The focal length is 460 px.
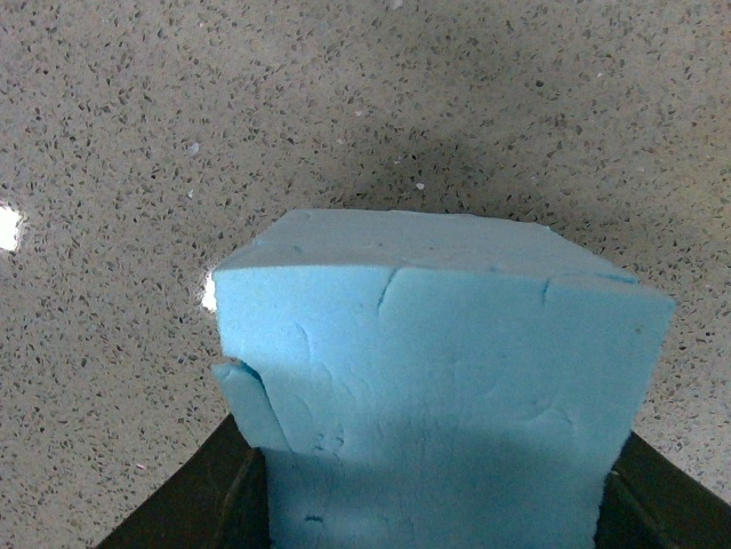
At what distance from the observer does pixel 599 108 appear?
0.18m

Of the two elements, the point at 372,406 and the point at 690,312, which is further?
the point at 690,312

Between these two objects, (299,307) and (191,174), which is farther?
(191,174)

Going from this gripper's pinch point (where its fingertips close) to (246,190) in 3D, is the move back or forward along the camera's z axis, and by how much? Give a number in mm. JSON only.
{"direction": "forward", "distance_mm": 80}

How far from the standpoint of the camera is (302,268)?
6.1cm

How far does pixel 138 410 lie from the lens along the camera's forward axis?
194mm

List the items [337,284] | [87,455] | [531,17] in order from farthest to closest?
[87,455] → [531,17] → [337,284]

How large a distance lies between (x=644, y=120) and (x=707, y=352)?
4.07 inches

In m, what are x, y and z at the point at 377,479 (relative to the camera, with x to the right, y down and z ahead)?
(0.002, 0.029, 0.067)

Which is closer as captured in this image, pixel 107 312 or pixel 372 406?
pixel 372 406

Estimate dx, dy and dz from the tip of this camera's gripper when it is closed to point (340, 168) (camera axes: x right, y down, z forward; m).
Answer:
(-0.020, -0.063, 0.080)

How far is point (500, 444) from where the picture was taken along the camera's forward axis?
6.4cm

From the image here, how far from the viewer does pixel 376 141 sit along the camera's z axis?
0.18m

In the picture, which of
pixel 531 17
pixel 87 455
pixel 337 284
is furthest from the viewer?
pixel 87 455

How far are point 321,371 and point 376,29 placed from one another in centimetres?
15.6

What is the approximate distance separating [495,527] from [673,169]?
178 millimetres

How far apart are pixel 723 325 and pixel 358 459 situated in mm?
201

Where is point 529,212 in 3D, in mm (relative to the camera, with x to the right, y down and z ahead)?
(67, -28, 186)

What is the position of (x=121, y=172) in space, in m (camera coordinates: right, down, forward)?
(-0.097, -0.043, 0.179)

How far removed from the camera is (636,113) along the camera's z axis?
181 millimetres

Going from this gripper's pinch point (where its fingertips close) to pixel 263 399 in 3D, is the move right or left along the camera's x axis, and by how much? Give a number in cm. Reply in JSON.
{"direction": "left", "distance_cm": 2.5}

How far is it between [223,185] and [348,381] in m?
0.14

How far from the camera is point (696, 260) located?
0.19 meters

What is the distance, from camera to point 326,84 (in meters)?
0.18

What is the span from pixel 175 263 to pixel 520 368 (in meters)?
0.16

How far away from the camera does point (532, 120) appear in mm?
181

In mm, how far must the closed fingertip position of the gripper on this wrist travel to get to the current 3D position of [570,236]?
119
